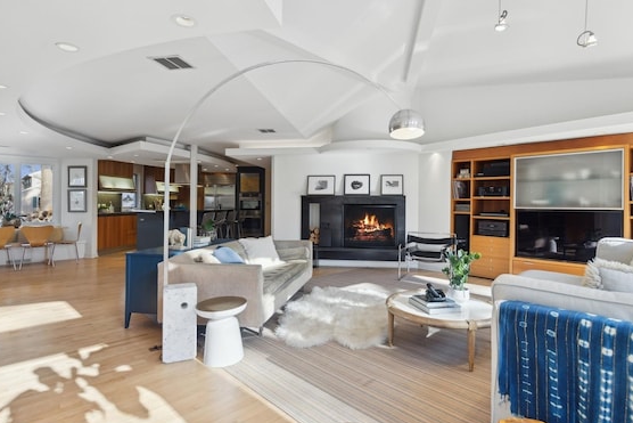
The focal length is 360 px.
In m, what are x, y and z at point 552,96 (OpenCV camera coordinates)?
(3.51, -1.71, 5.14)

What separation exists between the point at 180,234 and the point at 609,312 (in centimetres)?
407

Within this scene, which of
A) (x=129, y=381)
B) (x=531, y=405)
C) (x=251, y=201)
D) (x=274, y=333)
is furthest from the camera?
(x=251, y=201)

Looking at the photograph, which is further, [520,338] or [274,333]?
[274,333]

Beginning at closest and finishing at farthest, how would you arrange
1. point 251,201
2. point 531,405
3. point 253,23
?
point 531,405, point 253,23, point 251,201

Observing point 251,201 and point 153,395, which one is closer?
point 153,395

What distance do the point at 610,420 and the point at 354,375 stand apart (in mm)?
1592

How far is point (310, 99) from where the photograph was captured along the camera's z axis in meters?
4.97

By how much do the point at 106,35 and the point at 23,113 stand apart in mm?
3308

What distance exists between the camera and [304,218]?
7.31m

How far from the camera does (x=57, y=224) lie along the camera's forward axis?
27.2 ft

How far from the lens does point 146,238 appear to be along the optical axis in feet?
24.3

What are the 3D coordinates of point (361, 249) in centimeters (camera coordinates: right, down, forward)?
(89, 73, 695)

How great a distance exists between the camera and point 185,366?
2.86 meters

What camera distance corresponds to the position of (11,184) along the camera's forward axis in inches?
312

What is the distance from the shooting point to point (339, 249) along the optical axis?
7.06 metres

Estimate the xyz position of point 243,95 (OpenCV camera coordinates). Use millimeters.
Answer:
(-857, -1366, 4211)

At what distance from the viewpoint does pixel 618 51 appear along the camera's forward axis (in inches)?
158

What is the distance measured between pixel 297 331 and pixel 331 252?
363 cm

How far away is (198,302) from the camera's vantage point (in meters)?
3.17

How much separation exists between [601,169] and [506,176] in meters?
1.27

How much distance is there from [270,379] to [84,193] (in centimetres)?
767
